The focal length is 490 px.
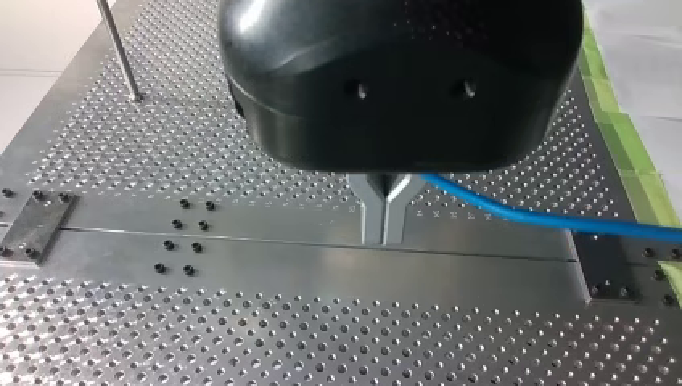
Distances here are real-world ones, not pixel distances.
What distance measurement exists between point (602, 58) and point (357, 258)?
0.568 metres

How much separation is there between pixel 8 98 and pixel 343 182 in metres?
1.694

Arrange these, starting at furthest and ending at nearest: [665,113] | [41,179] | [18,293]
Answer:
[665,113] → [41,179] → [18,293]

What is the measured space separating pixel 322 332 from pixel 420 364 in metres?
0.098

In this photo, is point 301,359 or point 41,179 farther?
point 41,179

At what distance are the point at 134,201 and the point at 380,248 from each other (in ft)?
0.968

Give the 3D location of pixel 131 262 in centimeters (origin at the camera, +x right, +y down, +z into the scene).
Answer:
(-22.9, 5.8, 52.2)

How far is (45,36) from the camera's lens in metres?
1.708

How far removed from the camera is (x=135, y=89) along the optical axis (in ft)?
2.267

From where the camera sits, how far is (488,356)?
0.463 m

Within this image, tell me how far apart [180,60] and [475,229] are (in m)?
0.524

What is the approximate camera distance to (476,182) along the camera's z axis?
2.004 feet

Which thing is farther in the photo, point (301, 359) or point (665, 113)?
point (665, 113)

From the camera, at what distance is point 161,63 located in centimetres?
76.1

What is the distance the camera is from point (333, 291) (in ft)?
1.659

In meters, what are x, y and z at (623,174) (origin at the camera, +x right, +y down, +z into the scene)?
(0.353, -0.043, 0.627)

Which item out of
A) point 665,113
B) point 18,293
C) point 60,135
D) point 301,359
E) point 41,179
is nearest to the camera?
point 301,359

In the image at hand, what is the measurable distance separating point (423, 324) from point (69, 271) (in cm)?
37.1

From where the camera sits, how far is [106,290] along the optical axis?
50.0 cm

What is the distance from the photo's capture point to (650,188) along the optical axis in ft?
2.002

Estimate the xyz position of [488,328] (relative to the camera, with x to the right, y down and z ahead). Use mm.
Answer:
(139, 119, 482)

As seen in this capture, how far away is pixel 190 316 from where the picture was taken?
19.02 inches

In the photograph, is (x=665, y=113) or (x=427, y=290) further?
(x=665, y=113)
